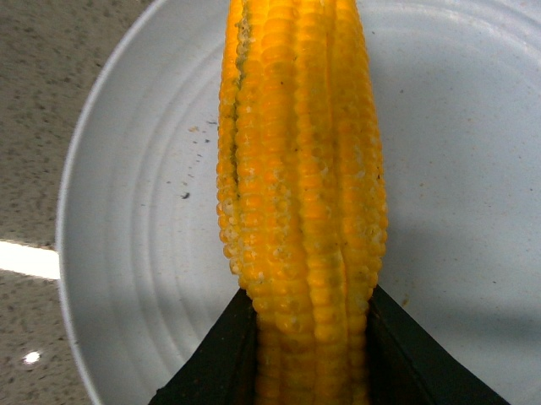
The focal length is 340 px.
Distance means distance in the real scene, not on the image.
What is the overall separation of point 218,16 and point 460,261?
0.126 m

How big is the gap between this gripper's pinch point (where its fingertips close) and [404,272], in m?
0.047

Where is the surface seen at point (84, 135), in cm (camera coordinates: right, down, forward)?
(-6.4, -2.5, 11.6)

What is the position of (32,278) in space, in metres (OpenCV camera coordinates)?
(-0.108, 0.032, 0.151)

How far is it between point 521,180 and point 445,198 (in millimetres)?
27

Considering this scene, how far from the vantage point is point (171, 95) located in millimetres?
128

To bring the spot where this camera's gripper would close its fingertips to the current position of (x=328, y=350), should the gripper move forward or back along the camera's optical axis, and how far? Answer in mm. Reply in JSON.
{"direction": "back", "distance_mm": 24}

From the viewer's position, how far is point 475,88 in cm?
12.3

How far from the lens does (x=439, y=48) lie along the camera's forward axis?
125 millimetres

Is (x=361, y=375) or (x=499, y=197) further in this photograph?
(x=499, y=197)

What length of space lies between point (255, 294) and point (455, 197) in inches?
3.42

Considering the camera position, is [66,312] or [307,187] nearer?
[307,187]

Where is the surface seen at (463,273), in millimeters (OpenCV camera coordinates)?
(70, 24, 121)

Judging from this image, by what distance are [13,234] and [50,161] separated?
0.124 ft

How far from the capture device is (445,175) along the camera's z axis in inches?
4.87

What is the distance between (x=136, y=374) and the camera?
12.1 cm

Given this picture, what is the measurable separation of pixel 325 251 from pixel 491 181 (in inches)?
3.30

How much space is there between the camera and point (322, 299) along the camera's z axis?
2.97 inches

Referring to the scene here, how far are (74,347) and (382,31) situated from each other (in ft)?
0.524

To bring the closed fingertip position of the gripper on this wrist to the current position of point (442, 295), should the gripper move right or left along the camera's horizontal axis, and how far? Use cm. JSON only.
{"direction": "right", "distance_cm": 5.5}

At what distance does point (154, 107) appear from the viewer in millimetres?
127

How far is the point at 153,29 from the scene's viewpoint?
11.6 centimetres

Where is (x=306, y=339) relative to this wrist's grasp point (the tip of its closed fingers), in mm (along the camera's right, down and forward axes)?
(0, 8, -24)

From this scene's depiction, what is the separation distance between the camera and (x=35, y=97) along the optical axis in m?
0.157
